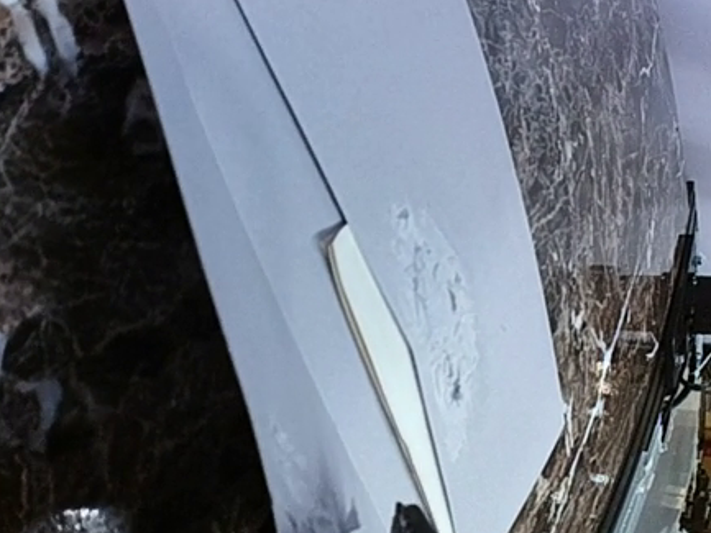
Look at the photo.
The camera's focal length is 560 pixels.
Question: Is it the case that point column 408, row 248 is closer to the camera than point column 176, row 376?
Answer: nope

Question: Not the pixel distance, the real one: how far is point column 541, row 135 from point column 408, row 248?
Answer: ~11 centimetres

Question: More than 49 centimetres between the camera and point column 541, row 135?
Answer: nope

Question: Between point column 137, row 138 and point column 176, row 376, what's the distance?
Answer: ~4 centimetres

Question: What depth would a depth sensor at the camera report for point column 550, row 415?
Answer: ~23 centimetres

